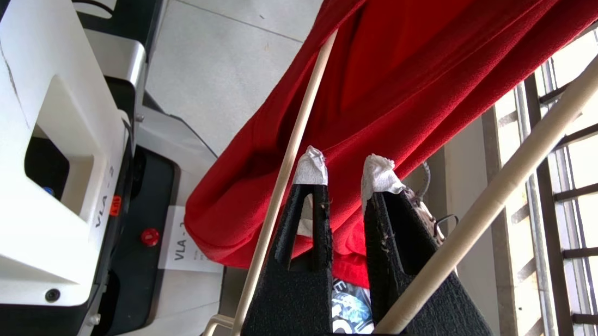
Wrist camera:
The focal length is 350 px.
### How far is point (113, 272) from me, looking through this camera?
0.539 meters

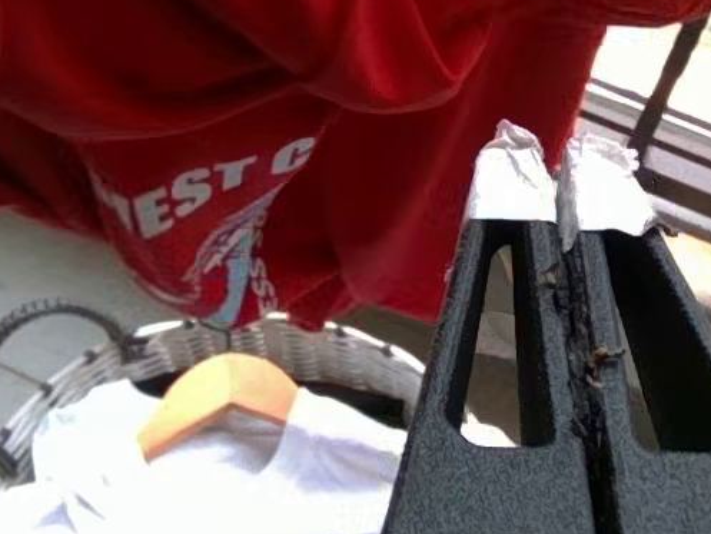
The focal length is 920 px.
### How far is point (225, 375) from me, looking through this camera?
0.729 meters

